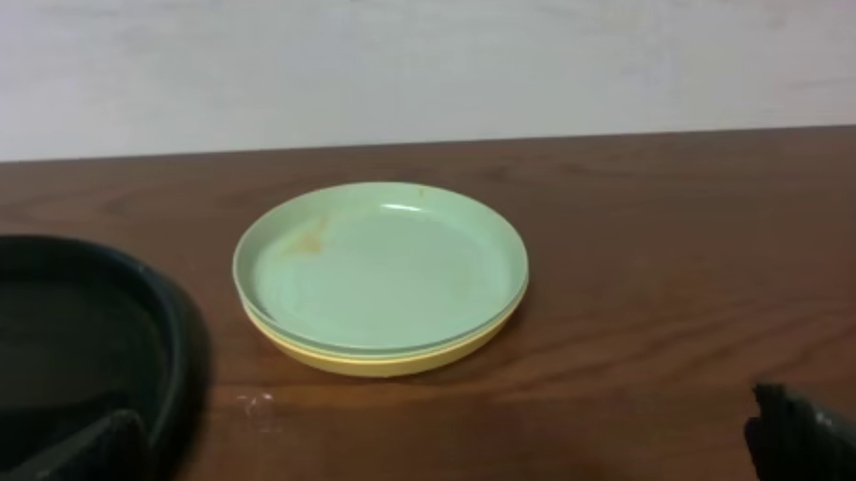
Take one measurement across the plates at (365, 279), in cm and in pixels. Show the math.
Actual size ≈ 17.9 cm
Opposite edges: (234, 279), (527, 279)
Size in pixels = 527 − 234 = 293 px
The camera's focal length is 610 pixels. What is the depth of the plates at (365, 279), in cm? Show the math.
Distance = focal length × actual size ÷ size in pixels = 610 × 17.9 ÷ 293 = 37.3 cm
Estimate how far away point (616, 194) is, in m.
0.514
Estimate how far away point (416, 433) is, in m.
0.303
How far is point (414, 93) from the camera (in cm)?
59.5
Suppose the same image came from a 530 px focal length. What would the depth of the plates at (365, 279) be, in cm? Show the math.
Distance = focal length × actual size ÷ size in pixels = 530 × 17.9 ÷ 293 = 32.4 cm
